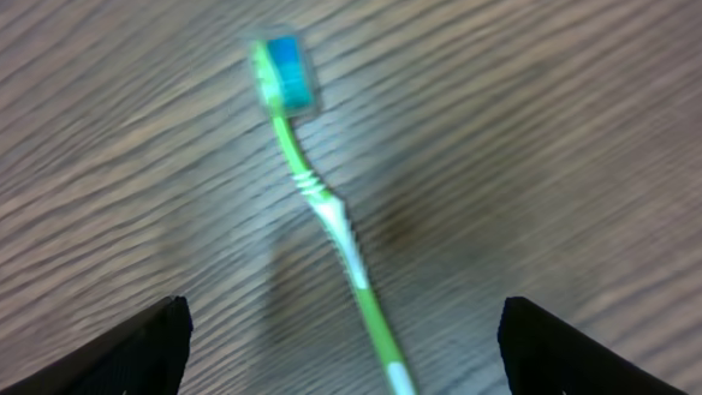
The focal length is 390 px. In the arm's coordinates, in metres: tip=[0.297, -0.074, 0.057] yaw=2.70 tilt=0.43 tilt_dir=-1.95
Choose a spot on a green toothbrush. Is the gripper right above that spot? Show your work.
Green toothbrush: pixel (285, 87)
Spot straight below the gripper: (344, 261)
Gap right in the picture: about -0.023 m
Gap up in the picture: about 0.070 m
Picture right, in the arm's axes = (cos(yaw), sin(yaw)) = (cos(2.70), sin(2.70)) = (-0.904, 0.427)
Picture up, in the arm's axes = (-sin(yaw), cos(yaw)) = (-0.427, -0.904)
Move = gap right * picture right + gap up * picture up = -0.023 * (-0.904, 0.427) + 0.070 * (-0.427, -0.904) = (-0.009, -0.073) m
New position = tip + move = (0.297, -0.074) + (-0.009, -0.073) = (0.288, -0.147) m
Distance to move = sqrt((-0.009)^2 + (-0.073)^2) = 0.074 m
Lined up (within 0.02 m)? 0.074 >= 0.02, so no
